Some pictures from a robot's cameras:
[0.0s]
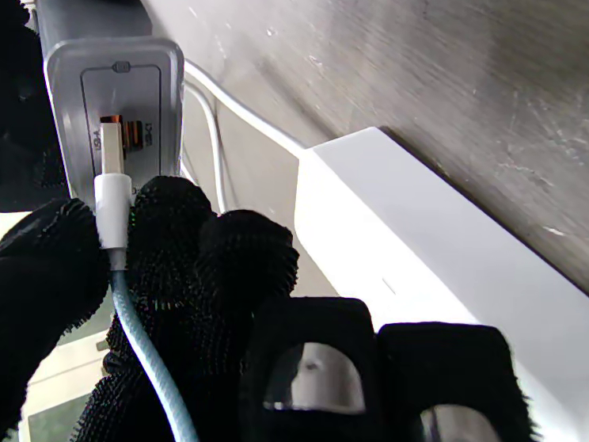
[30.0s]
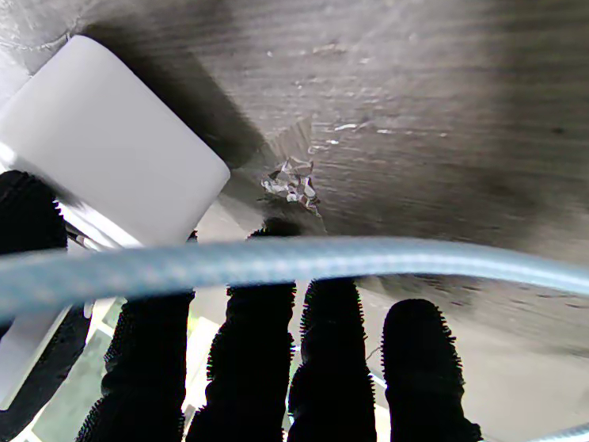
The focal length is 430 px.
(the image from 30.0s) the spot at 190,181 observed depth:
92 mm
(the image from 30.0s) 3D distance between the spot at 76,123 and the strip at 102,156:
8 mm
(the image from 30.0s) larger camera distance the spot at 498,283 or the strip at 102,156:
The spot at 498,283
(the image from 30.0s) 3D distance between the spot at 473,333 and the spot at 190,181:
97 mm
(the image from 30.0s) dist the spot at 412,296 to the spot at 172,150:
76 mm
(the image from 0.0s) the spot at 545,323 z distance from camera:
111 mm
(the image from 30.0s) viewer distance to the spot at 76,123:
78 mm
